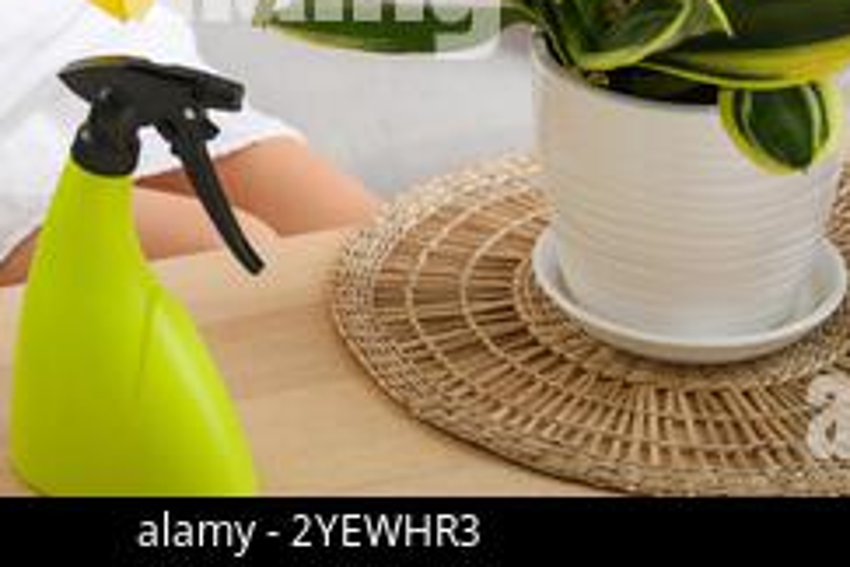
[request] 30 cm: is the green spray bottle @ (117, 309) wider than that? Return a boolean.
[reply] False
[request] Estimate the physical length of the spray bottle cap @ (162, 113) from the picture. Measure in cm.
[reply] Looks like 13.2 cm.
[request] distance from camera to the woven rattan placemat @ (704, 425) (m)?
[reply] It's about 1.951 m away.
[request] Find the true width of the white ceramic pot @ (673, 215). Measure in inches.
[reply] About 6.4 in across.
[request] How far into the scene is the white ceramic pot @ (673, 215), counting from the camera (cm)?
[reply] About 194.1 cm.
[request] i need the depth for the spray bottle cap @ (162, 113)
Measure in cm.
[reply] About 188.0 cm from the camera.
